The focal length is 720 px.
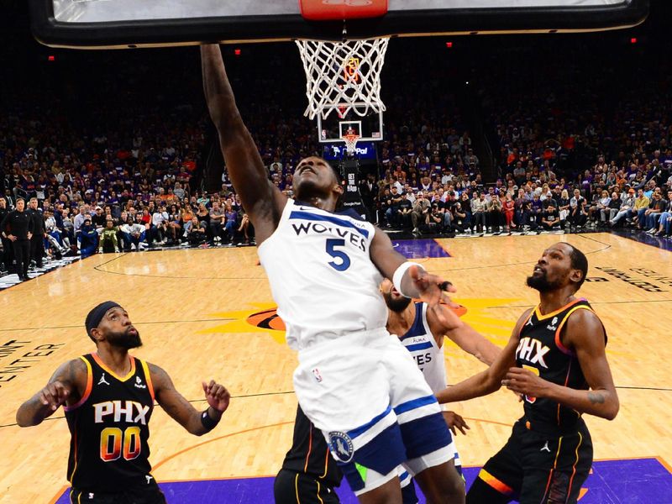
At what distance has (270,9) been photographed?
3238 millimetres

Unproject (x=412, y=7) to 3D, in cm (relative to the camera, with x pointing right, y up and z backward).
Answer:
(35, 111, -328)

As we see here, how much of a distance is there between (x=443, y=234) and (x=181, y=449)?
15.1 metres

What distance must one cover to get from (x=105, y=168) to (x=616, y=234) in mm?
17374

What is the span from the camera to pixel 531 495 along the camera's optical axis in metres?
3.28

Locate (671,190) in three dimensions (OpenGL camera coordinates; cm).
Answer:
(879, 162, -1894)

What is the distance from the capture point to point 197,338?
9070 millimetres

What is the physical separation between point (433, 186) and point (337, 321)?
2021 centimetres

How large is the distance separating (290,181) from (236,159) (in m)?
20.6

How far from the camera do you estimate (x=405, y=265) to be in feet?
8.74

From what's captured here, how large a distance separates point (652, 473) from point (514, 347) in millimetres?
1892

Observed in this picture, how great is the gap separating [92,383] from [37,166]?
899 inches

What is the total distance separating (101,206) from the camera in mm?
21859

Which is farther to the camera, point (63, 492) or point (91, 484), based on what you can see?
point (63, 492)

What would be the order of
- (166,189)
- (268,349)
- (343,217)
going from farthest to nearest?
(166,189), (268,349), (343,217)

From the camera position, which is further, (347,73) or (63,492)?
(347,73)

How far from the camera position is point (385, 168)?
2491 centimetres

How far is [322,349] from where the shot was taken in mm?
2629

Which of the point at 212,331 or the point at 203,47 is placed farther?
the point at 212,331

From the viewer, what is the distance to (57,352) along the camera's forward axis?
8.67m

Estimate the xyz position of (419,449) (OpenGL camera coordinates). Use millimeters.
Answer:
(314, -744, -2719)

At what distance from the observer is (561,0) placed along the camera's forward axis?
3309 mm

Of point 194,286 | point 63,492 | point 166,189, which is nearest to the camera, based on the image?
point 63,492
